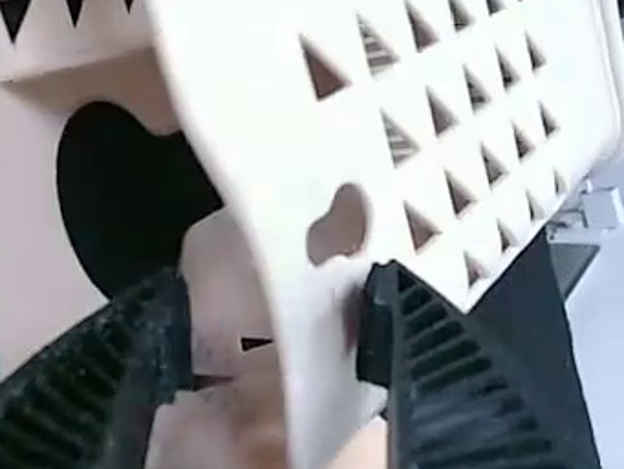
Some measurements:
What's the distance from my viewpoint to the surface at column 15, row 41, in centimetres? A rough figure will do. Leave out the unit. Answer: 17
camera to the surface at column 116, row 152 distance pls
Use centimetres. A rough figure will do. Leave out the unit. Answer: 20
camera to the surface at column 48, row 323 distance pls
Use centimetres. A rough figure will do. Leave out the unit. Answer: 18
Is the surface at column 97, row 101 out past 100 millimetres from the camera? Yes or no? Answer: Yes.
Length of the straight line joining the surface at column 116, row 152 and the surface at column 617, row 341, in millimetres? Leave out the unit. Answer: 1096
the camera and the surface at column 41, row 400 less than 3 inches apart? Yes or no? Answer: No.
